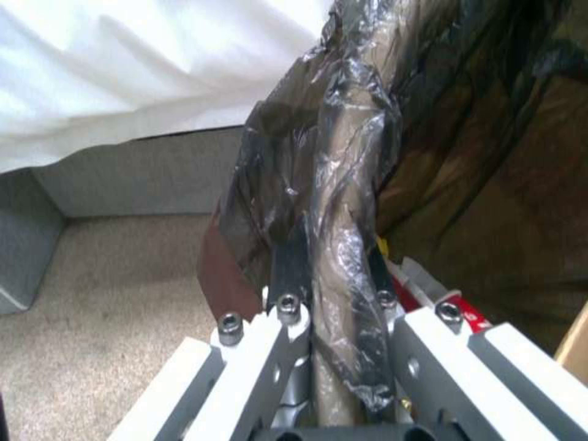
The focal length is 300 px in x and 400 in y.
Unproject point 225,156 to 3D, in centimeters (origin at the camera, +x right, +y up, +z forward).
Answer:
(-11.3, 8.5, 50.8)

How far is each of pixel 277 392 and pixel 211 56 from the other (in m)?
0.218

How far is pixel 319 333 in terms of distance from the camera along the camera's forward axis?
0.091 meters

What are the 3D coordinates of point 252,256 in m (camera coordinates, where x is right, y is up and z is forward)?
(-0.021, -0.013, 0.160)

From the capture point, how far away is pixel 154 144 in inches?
19.08

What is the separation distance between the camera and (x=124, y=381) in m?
0.444

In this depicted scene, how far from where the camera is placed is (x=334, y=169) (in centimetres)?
9.8

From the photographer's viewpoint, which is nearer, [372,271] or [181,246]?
[372,271]

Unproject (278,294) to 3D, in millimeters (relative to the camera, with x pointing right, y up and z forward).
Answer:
(-5, -18, 102)

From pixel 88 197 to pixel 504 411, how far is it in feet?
2.079

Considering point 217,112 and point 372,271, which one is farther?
point 217,112

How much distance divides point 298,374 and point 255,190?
7.8 centimetres

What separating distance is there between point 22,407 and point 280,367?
1.766 ft

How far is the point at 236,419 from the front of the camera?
0.065 m

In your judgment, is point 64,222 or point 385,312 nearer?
point 385,312

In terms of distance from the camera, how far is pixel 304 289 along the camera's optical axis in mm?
102

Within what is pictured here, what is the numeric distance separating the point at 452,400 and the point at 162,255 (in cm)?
54.5

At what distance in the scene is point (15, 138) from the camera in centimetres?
28.3

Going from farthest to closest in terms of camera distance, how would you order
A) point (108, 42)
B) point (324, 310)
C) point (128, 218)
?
point (128, 218) > point (108, 42) > point (324, 310)

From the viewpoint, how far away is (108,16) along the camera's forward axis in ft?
0.732

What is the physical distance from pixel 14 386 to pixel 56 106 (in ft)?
1.227

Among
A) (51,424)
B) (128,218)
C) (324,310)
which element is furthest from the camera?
(128,218)

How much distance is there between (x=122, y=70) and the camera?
24.2cm
